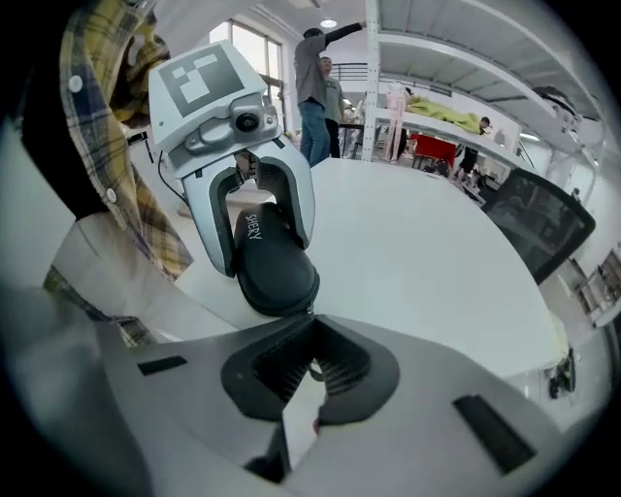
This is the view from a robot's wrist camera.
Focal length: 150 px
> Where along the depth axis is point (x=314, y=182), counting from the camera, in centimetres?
42.0 cm
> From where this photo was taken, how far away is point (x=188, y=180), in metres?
0.097 m
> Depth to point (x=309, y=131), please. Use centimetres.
137.3 cm
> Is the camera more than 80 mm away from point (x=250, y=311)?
yes
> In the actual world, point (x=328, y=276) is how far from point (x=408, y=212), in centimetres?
24.7 cm
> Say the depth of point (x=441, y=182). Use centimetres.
48.3 cm
